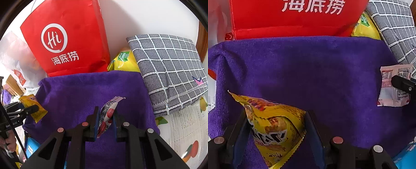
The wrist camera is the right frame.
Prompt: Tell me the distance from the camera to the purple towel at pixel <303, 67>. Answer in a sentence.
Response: The photo places the purple towel at pixel <303, 67> at a depth of 0.216 metres.

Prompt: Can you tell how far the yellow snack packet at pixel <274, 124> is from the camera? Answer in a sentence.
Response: The z-distance from the camera to the yellow snack packet at pixel <274, 124> is 0.091 metres.

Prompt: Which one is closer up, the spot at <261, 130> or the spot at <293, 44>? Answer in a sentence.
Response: Of the spot at <293, 44> and the spot at <261, 130>, the one nearer the lens is the spot at <261, 130>.

